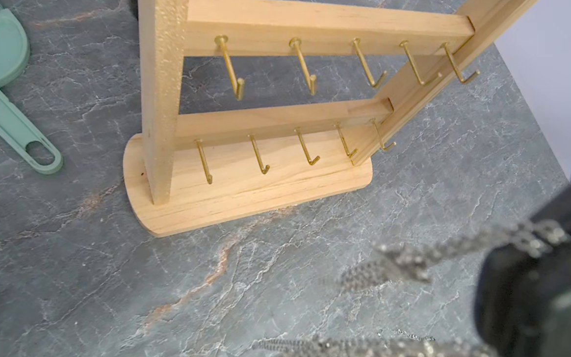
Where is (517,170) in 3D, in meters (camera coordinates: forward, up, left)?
(0.501, 0.012, -0.367)

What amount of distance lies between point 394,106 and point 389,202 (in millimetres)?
121

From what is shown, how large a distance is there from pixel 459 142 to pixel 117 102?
43.9 cm

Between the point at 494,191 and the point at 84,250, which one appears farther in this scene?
the point at 494,191

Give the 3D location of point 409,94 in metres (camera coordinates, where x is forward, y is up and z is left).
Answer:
(0.289, 0.068, -0.110)

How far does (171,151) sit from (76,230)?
11.5 centimetres

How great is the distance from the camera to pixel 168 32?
139 millimetres

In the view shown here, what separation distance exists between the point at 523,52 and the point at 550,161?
21.8 cm

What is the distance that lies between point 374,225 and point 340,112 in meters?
0.14

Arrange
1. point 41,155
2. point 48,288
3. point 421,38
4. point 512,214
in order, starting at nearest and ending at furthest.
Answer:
1. point 421,38
2. point 48,288
3. point 41,155
4. point 512,214

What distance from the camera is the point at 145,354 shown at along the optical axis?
0.811 feet

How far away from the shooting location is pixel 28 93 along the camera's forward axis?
0.972 ft

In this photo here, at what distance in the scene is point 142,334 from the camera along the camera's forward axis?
252 millimetres

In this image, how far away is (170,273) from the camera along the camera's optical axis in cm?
27.6

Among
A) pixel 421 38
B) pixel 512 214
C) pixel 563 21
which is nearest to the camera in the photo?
pixel 421 38

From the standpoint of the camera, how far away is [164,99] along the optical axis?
6.78 inches

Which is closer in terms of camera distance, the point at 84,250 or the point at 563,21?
the point at 84,250

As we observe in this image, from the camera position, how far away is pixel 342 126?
0.30m

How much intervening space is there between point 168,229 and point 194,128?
0.308 ft

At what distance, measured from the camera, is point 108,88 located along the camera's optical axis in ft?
1.06

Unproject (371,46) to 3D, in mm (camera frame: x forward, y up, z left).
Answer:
(206, 75, -53)

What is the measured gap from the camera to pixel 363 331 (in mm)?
310
